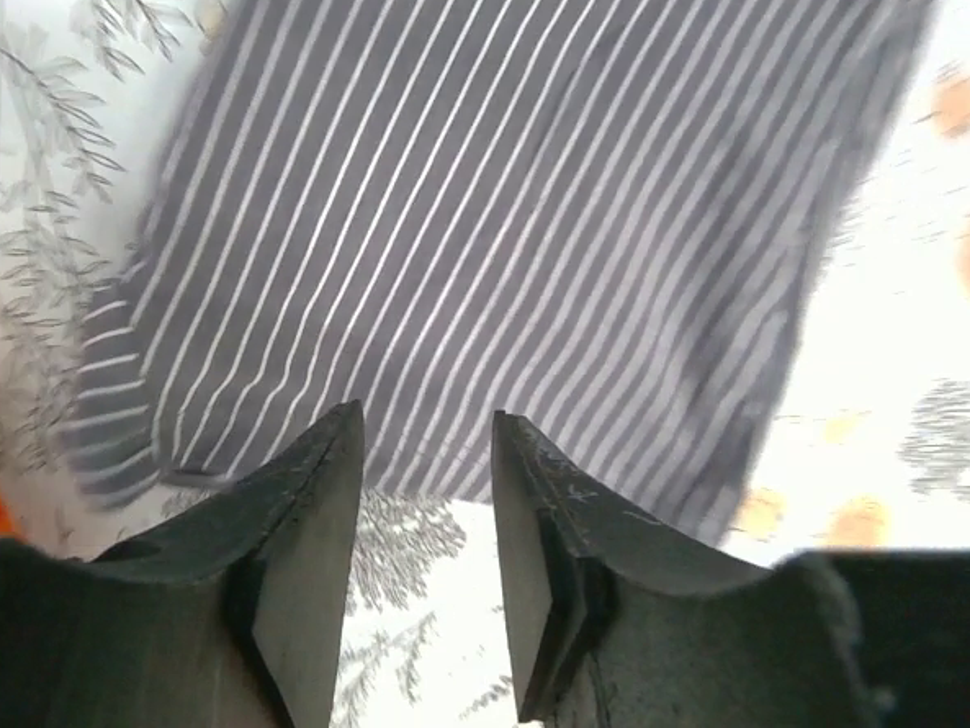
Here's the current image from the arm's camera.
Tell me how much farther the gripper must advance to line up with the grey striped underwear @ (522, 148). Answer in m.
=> 0.083
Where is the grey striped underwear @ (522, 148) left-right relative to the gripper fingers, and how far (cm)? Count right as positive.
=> 2.5
